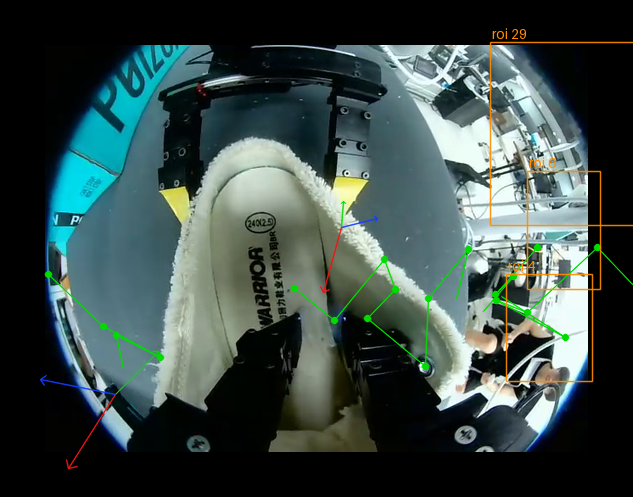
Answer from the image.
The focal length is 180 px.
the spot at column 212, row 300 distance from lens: 0.084 meters
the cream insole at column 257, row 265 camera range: 0.094 meters
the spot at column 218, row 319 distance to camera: 0.088 meters
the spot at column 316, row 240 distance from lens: 0.097 meters
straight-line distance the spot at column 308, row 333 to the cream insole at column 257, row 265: 0.052 meters
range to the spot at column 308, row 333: 0.103 meters
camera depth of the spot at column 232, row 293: 0.093 meters
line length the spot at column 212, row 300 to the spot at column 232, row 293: 0.013 meters
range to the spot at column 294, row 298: 0.100 meters
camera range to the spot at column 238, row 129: 0.111 meters
